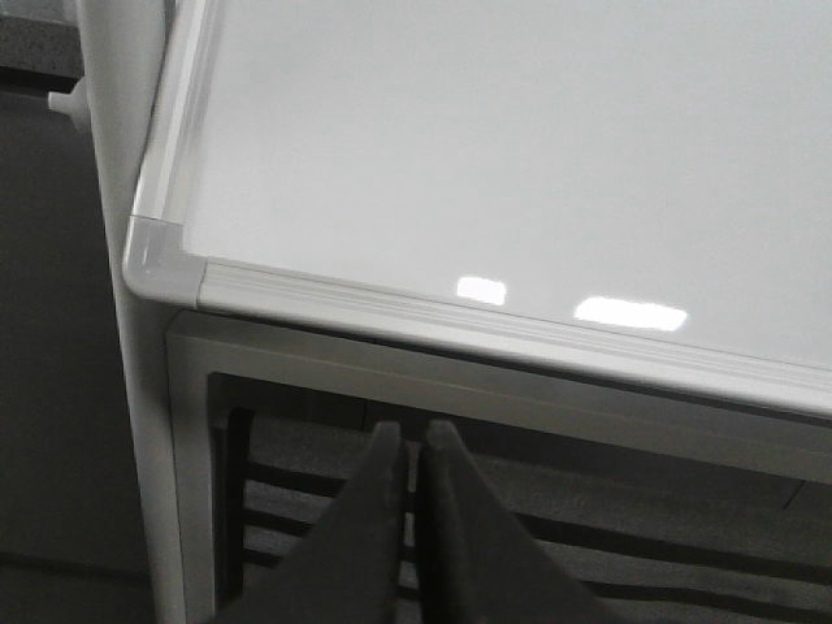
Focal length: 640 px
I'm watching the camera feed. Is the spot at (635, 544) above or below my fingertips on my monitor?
In the image, the spot at (635, 544) is below the fingertips.
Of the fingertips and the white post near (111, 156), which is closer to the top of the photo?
The white post near (111, 156) is closer to the top edge than the fingertips.
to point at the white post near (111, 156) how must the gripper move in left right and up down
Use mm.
Centering the claw on the white post near (111, 156) means moving it 111 millimetres to the left and 33 millimetres up.
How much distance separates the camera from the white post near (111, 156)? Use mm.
The camera sees the white post near (111, 156) at a depth of 240 millimetres.
